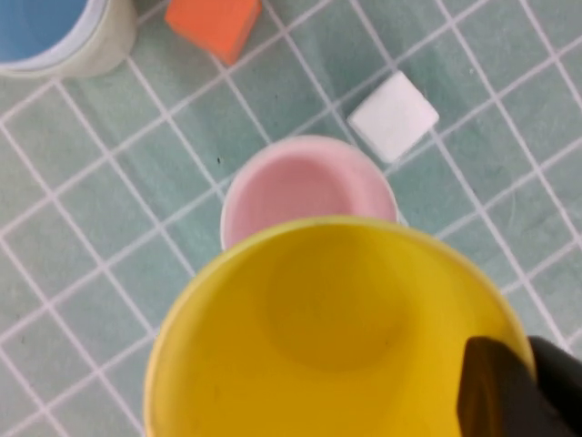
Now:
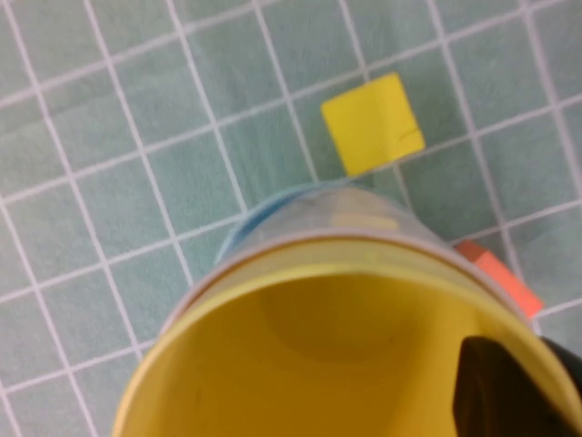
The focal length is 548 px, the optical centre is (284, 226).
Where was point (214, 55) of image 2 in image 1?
out of view
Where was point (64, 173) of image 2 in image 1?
out of view
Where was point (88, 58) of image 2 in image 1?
out of view
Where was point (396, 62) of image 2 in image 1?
out of view
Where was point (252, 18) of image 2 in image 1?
out of view
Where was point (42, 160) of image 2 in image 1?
out of view
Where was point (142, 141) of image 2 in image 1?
out of view
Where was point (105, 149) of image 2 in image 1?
out of view
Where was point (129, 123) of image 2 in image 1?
out of view
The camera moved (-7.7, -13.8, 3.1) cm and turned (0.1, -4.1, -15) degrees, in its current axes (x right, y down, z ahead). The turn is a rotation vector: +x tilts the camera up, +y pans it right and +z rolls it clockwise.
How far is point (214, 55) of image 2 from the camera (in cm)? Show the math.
In image 1: out of view, so can't triangulate
Estimated depth ≈ 29.0 cm
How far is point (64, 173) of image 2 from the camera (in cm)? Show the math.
In image 1: out of view, so can't triangulate
Estimated depth ≈ 30.3 cm
